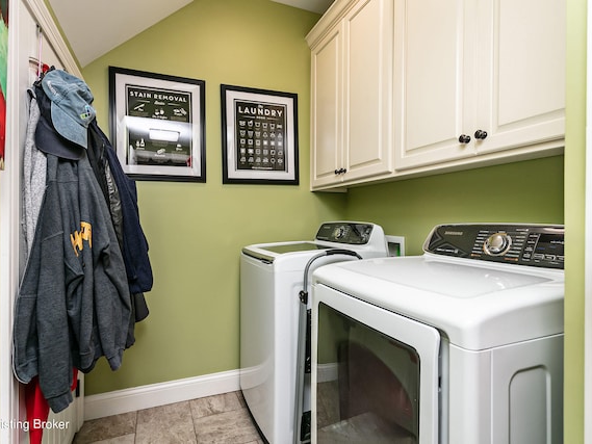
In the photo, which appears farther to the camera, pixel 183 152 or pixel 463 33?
pixel 183 152

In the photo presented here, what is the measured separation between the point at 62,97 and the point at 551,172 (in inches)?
69.8

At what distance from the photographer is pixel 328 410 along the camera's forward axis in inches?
44.7

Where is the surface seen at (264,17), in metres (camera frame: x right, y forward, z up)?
(-0.23, 2.20, 1.46)

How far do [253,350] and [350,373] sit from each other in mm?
935

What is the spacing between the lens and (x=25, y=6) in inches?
39.7

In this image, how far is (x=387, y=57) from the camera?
1500mm

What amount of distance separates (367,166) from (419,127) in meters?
0.37

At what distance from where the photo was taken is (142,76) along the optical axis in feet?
6.18

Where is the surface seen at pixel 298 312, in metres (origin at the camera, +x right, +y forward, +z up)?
(0.01, 1.52, -0.44)

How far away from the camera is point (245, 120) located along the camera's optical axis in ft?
7.04

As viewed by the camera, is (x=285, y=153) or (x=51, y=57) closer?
(x=51, y=57)

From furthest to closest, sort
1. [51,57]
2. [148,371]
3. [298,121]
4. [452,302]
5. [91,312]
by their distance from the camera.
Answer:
[298,121] > [148,371] > [51,57] > [91,312] > [452,302]

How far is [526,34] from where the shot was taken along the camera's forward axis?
963 mm

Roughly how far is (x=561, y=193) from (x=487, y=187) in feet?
0.95

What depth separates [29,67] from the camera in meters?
1.08

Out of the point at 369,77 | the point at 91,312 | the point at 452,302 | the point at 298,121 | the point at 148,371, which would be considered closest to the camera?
the point at 452,302

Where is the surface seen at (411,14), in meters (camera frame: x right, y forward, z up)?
(0.50, 1.36, 0.90)

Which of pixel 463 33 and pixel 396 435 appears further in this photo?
pixel 463 33

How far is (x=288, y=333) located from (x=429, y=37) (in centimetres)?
143

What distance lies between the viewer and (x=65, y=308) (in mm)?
1000

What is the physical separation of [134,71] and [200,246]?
1.16 meters

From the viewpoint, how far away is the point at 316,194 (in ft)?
7.76
